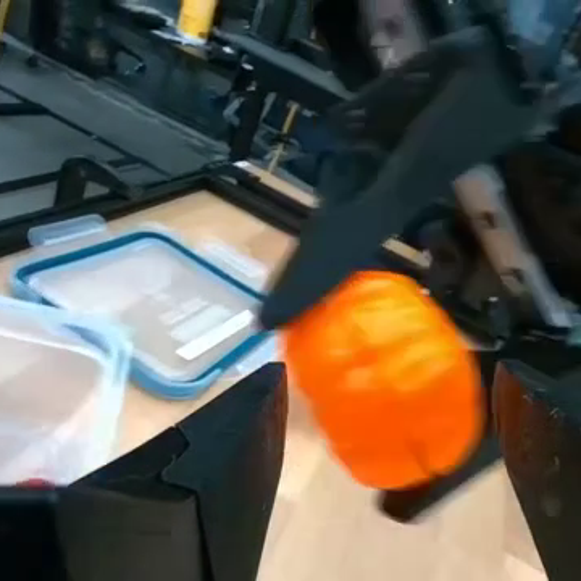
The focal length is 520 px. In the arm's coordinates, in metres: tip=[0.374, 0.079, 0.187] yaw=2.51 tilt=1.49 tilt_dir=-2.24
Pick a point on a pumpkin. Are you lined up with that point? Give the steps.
Pumpkin: pixel (384, 380)
Spot straight below the gripper: (379, 386)
Offset right in the image: about -0.002 m
Offset up in the image: about -0.007 m
Image right, in the arm's axes = (cos(yaw), sin(yaw)) = (cos(2.51), sin(2.51)) = (-0.807, 0.590)
Image up, in the arm's axes = (-sin(yaw), cos(yaw)) = (-0.590, -0.807)
Move = offset right * image right + offset up * image up = -0.002 * (-0.807, 0.590) + (-0.007) * (-0.590, -0.807) = (0.006, 0.004) m
Target = tip + move = (0.374, 0.079) + (0.006, 0.004) = (0.380, 0.083) m
Distance to move = sqrt(0.006^2 + 0.004^2) = 0.007 m
Lined up (within 0.02 m)? 0.007 < 0.02, so yes
